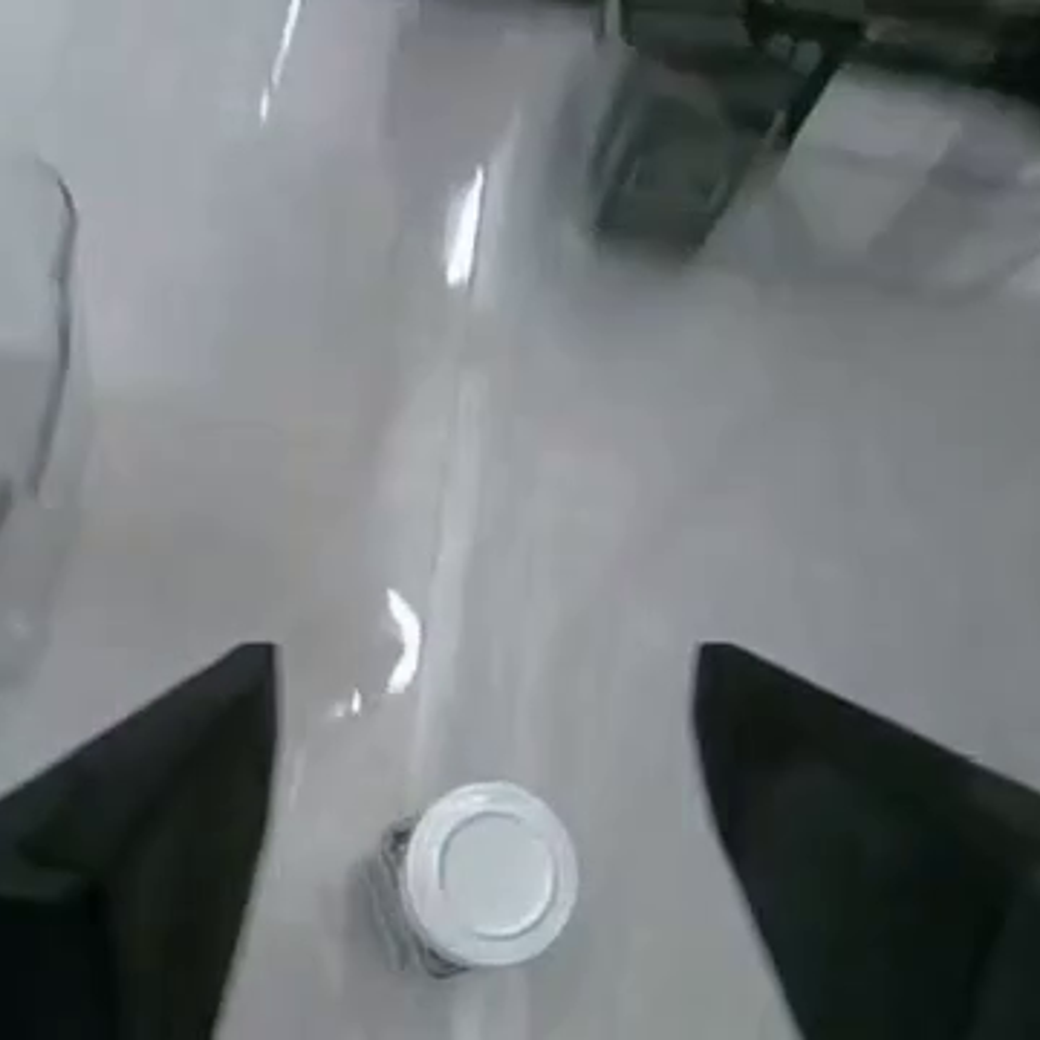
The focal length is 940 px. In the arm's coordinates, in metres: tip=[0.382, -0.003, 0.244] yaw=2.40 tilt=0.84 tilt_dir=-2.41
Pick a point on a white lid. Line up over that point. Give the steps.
White lid: pixel (492, 862)
Where the gripper would land: (367, 910)
Offset right in the image ≈ 0.026 m
Offset up in the image ≈ 0.002 m
Image right, in the arm's axes = (cos(yaw), sin(yaw)) = (cos(2.40), sin(2.40)) = (-0.737, 0.675)
Image up, in the arm's axes = (-sin(yaw), cos(yaw)) = (-0.675, -0.737)
Move = offset right * image right + offset up * image up = 0.026 * (-0.737, 0.675) + 0.002 * (-0.675, -0.737) = (-0.021, 0.016) m
New position = tip + move = (0.382, -0.003) + (-0.021, 0.016) = (0.361, 0.013) m
Length of the move = sqrt((-0.021)^2 + 0.016^2) = 0.026 m
Lined up already (within 0.02 m)? 0.026 >= 0.02, so no
